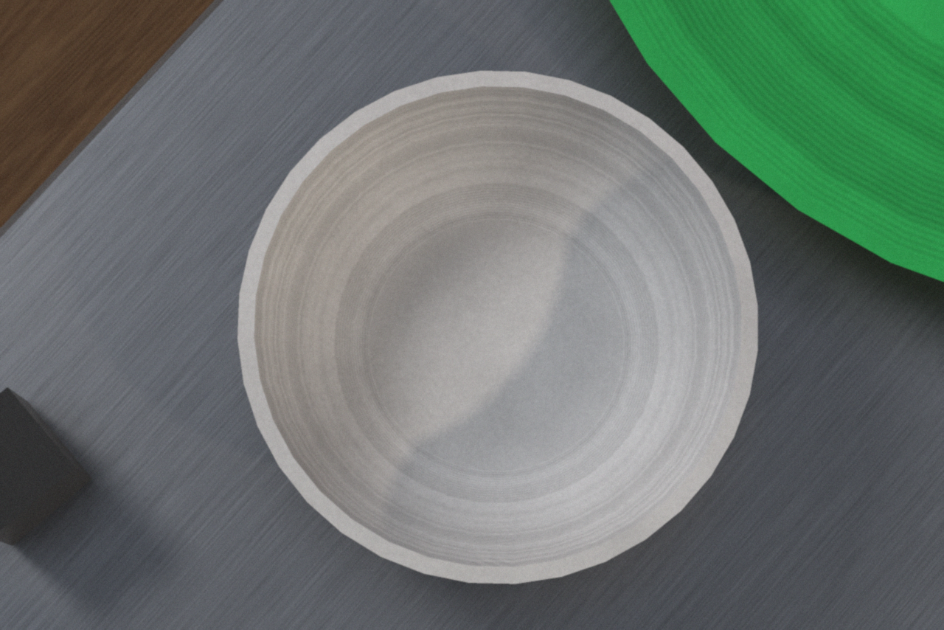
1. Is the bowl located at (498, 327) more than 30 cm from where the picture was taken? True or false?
true
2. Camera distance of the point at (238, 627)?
approximately 43.2 cm
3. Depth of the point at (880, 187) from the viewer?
approximately 42.8 cm
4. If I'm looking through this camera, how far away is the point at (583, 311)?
approximately 43.8 cm
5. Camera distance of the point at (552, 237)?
approximately 44.1 cm
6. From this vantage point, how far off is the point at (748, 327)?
approximately 41.3 cm
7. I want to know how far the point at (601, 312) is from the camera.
approximately 43.8 cm
